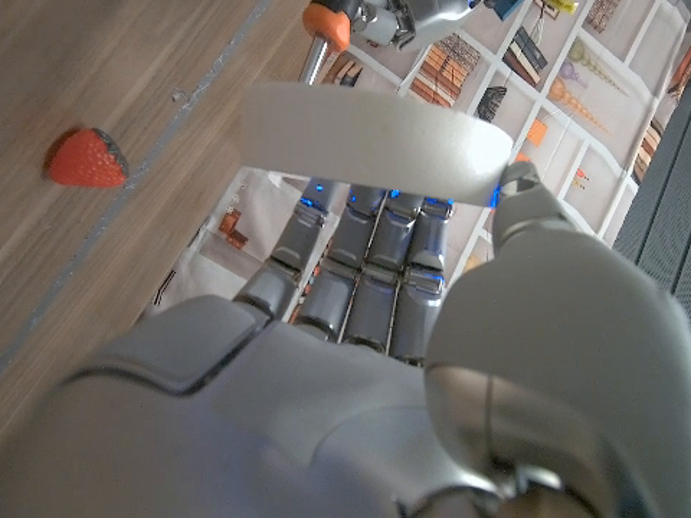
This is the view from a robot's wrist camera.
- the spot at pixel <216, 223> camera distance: 0.638 m
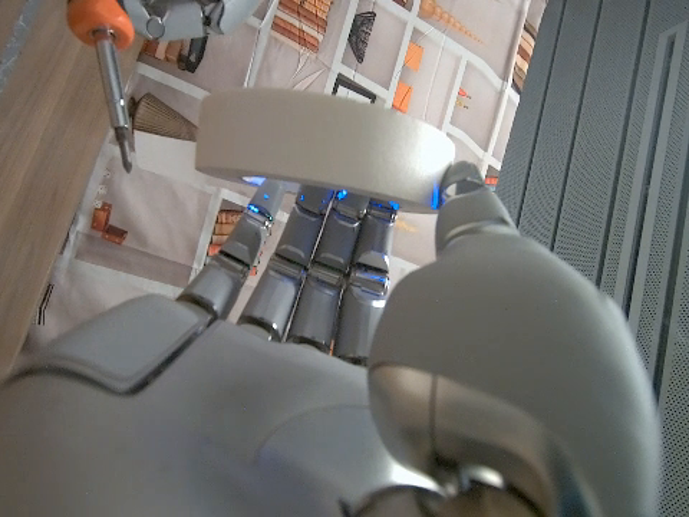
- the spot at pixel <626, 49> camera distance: 1.503 m
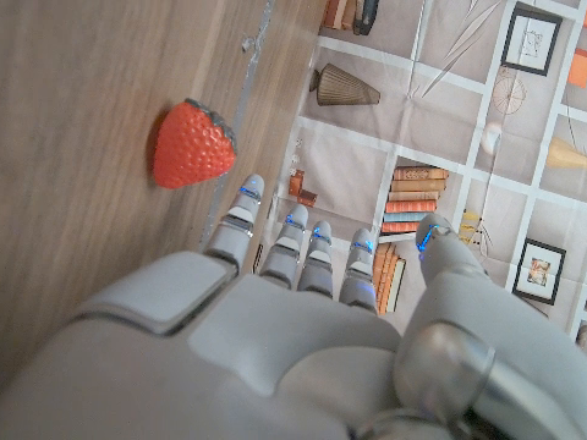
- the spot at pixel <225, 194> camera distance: 0.294 m
